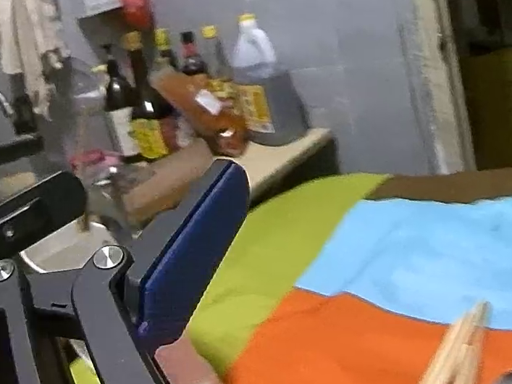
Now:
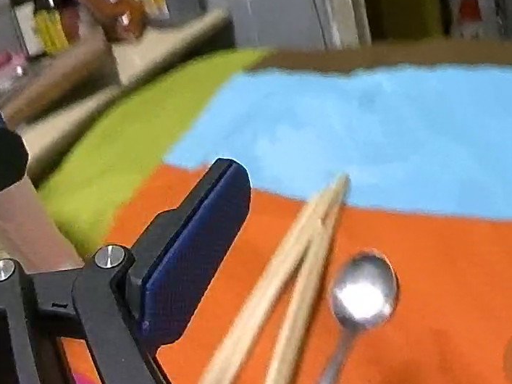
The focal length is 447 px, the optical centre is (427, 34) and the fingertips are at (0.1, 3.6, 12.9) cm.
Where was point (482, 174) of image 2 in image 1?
out of view
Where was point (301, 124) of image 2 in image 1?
[433, 253]
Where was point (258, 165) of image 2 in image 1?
[396, 292]
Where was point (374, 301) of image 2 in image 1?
out of view
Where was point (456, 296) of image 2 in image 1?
out of view
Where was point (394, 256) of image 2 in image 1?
out of view
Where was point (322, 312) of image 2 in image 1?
out of view
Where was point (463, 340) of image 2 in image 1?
out of view
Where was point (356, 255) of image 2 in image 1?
[504, 373]
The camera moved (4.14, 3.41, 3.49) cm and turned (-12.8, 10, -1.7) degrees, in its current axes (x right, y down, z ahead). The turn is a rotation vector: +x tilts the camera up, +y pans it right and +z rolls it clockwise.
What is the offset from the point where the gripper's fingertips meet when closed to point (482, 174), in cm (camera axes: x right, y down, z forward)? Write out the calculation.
In image 1: out of view, so can't triangulate
Depth by eye ≈ 28.6 cm
Right of the camera ≈ 3.6 cm
Down from the camera ≈ 9.4 cm
From the fingertips = (right, down, depth) - fingertips = (3.6, 9.4, 28.6) - (0.1, 3.6, 12.9) = (3.5, 5.8, 15.7) cm
Would the fingertips close on that exact spot? no
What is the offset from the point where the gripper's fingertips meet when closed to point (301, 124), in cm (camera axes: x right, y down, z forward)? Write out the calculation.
In image 1: (433, 253)
Lens distortion: too large to triangulate
Depth by eye ≈ 36.0 cm
Right of the camera ≈ -10.6 cm
Down from the camera ≈ 7.6 cm
From the fingertips = (right, down, depth) - fingertips = (-10.6, 7.6, 36.0) - (0.1, 3.6, 12.9) = (-10.7, 4.0, 23.1) cm
Would the fingertips close on that exact spot? no
